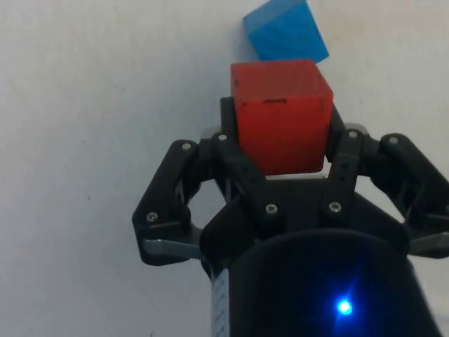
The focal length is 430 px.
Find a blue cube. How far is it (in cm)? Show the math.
Pixel: (287, 31)
Endpoints: (254, 48), (314, 22)
Size in the image = sqrt((314 - 254)**2 + (48 - 22)**2) = 65 px
Real size ~ 4.9 cm
Depth = focal length * real size / size in the image = 430 * 4.9 / 65 = 32.4 cm
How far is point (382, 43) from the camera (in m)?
0.387
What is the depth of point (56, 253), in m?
0.513
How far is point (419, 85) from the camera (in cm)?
41.3
